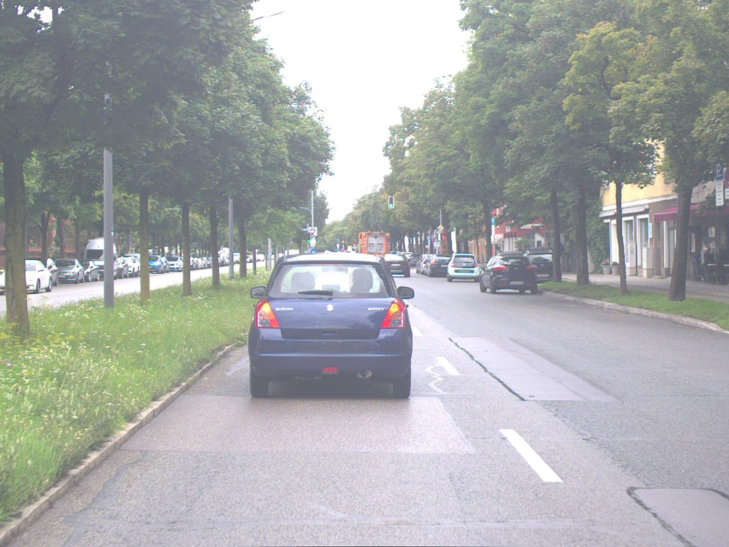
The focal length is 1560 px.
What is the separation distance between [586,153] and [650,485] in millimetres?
36617

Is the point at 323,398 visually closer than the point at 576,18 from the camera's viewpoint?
Yes

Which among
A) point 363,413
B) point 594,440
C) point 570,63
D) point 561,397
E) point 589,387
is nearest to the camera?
point 594,440

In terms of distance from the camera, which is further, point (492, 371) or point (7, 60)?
point (492, 371)

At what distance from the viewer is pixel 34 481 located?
28.0ft

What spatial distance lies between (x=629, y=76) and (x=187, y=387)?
26.5 meters

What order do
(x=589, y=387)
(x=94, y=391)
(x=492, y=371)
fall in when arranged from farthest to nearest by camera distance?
1. (x=492, y=371)
2. (x=589, y=387)
3. (x=94, y=391)

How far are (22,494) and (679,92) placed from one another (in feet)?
86.1

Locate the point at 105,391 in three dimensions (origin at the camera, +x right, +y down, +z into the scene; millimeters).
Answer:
(-1868, 846, 11268)

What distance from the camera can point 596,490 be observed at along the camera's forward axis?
33.0ft

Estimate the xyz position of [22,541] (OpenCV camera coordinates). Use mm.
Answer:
(-1725, 1343, 7879)

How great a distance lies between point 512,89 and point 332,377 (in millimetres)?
38277

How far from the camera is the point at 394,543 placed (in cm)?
821

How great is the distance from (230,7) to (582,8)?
29.5 metres

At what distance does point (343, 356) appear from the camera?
15.1 meters

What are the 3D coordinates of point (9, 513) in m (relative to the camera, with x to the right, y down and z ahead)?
(-1.80, 1.21, 7.95)

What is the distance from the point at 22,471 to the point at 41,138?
14.8 meters

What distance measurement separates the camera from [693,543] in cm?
827

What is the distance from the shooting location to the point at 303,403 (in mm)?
15451

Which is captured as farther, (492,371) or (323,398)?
(492,371)

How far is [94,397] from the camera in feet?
36.8

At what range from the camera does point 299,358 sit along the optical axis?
1507 centimetres

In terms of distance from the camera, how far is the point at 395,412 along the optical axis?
48.4ft
